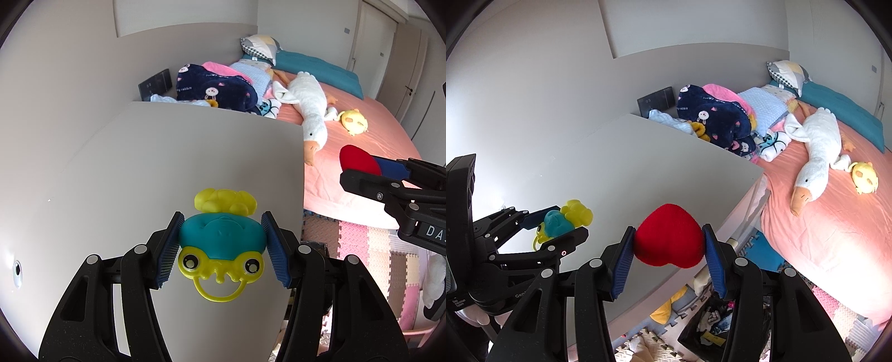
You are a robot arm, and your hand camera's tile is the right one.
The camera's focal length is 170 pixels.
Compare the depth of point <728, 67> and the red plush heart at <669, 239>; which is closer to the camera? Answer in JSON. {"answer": "red plush heart at <669, 239>"}
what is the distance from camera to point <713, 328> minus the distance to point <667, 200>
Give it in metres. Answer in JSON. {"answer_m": 0.302}
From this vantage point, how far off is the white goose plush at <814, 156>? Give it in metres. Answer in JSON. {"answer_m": 0.551}
